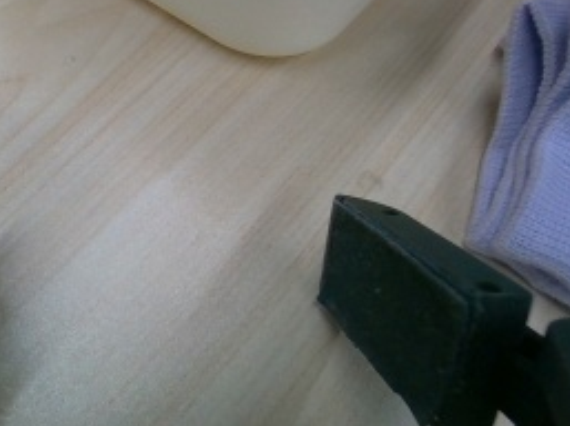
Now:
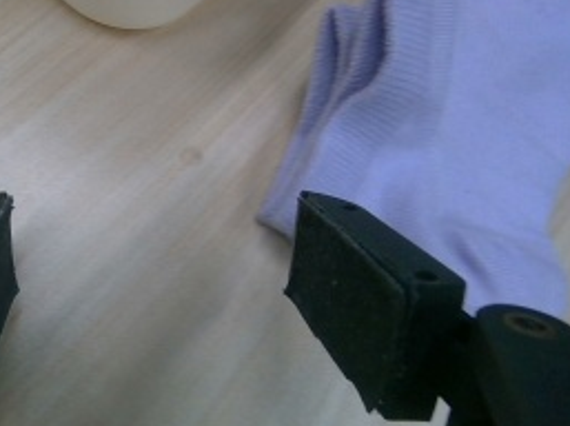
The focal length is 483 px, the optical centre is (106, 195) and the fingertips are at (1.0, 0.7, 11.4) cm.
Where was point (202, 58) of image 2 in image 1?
[360, 80]
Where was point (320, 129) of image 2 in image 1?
[535, 138]
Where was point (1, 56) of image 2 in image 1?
[149, 94]
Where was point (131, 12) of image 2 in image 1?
[279, 36]
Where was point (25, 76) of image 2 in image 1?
[177, 111]
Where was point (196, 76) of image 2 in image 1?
[356, 99]
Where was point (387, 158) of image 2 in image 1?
out of view
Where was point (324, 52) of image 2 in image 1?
[520, 53]
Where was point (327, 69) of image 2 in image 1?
[527, 71]
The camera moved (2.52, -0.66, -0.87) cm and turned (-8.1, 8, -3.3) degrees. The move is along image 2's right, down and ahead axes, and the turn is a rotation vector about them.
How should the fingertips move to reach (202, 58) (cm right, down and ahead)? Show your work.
Same point in image 1: (360, 80)
Lens distortion: small
Corrected for the turn = (360, 80) rotated by (8.1, -8, 3.3) degrees = (295, 27)
Disparity in x = 295 − 202 = 93 px
Pixels from centre = 295 − 106 = 189 px
Depth = (focal length × move right − pixels from centre × move ahead) / disparity = (483 × 2.52 − 189 × (-0.87)) / 93 = (1217.16 − (-164.43)) / 93 = 1381.59 / 93 = 14.9 cm
Right of the camera = (x − centre x) × depth / focal length = (202 − 106) × 14.9 / 483 = 3.0 cm
Down from the camera = (y − centre y) × depth / focal length = (58 − 195) × 14.9 / 483 = -4.2 cm
Offset = (right, down, depth) − fingertips = (3.0, -4.2, 14.9) − (1.0, 0.7, 11.4) = (2.0, -4.9, 3.5) cm
Between the fingers? no
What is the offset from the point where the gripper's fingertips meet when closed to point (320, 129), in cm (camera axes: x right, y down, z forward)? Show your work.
Same point in image 1: (535, 138)
Lens distortion: small
Corrected for the turn = (535, 138) rotated by (8.1, -8, 3.3) degrees = (439, 98)
Disparity in x = 439 − 320 = 119 px
Pixels from centre = 439 − 106 = 333 px
Depth = (focal length × move right − pixels from centre × move ahead) / disparity = (483 × 2.52 − 333 × (-0.87)) / 119 = (1217.16 − (-289.71)) / 119 = 1506.87 / 119 = 12.7 cm
Right of the camera = (x − centre x) × depth / focal length = (320 − 106) × 12.7 / 483 = 5.6 cm
Down from the camera = (y − centre y) × depth / focal length = (129 − 195) × 12.7 / 483 = -1.7 cm
Offset = (right, down, depth) − fingertips = (5.6, -1.7, 12.7) − (1.0, 0.7, 11.4) = (4.6, -2.4, 1.3) cm
Between the fingers? no
